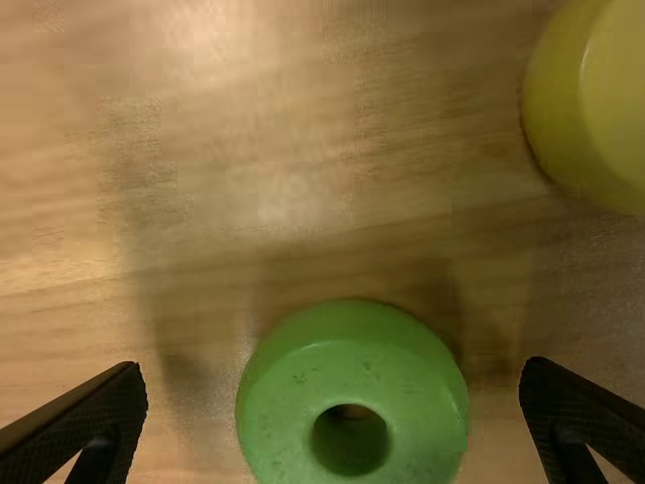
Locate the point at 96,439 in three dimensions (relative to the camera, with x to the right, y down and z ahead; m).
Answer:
(-0.039, 0.034, 0.066)

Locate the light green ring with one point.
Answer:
(354, 394)

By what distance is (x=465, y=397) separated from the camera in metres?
0.083

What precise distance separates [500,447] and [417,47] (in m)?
0.100

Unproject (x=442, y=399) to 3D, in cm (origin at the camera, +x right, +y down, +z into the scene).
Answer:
(2.3, 3.2, 7.8)

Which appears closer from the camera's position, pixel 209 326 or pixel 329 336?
pixel 329 336

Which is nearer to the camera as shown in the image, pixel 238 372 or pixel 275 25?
pixel 275 25

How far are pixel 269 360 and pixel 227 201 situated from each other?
0.121 ft

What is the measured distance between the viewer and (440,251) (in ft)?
0.298

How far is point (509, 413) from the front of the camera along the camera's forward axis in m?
0.100

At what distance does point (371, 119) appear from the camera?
0.277ft

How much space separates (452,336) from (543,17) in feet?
0.234

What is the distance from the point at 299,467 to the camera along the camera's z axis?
0.084m

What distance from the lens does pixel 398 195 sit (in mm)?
88

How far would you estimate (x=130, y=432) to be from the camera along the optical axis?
75 mm

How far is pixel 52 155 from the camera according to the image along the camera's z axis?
0.091 meters

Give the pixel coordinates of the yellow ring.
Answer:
(596, 106)

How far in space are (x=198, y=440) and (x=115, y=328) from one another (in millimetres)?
38
